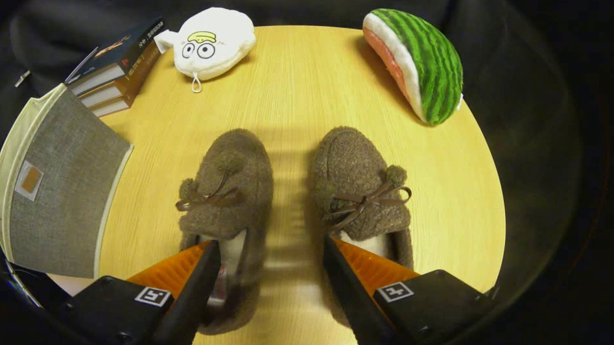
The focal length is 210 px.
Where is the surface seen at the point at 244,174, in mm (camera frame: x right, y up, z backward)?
(-54, -3, -178)

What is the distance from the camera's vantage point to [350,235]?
0.156 m

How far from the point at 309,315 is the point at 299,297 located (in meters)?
0.028

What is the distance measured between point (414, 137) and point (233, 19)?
383 millimetres

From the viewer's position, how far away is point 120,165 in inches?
9.20

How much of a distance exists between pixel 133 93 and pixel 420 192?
1.794ft

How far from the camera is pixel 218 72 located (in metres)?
0.307

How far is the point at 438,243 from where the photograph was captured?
0.689ft

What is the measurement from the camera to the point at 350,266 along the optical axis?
0.108 metres

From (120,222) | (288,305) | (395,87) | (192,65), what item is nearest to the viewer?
(288,305)

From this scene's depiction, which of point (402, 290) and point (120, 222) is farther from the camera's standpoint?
point (120, 222)

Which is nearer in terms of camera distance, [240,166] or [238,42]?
[240,166]

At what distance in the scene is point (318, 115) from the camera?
0.948 ft

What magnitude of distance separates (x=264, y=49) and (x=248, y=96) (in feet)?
0.602

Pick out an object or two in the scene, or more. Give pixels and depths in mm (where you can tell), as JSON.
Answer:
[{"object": "storage box", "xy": [59, 190]}, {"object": "white plush toy", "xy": [209, 44], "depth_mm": 257}, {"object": "watermelon-slice plush", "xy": [419, 63], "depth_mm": 239}, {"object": "wooden table", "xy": [299, 80], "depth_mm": 327}]

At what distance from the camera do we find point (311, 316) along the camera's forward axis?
6.84 inches

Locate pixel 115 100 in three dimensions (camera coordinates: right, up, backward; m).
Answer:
(-0.359, 0.155, -0.257)

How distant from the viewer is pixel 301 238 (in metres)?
0.214
